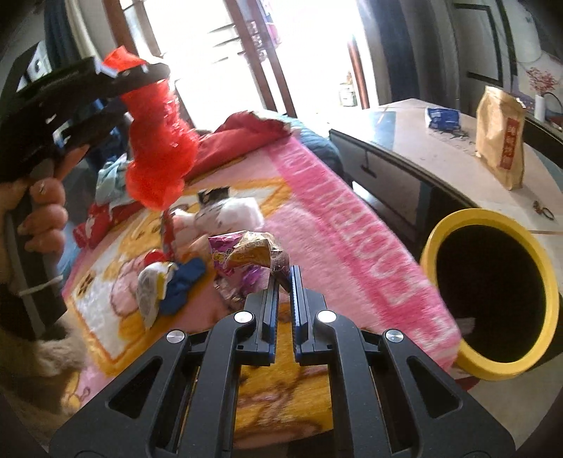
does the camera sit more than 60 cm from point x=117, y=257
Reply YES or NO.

NO

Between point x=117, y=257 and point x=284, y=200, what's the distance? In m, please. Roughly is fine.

0.40 m

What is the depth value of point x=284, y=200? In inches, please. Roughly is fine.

13 in

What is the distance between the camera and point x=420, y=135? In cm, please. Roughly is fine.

65 cm

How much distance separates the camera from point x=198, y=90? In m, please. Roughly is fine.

1.31 m

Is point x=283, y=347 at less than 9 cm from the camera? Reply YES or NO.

NO

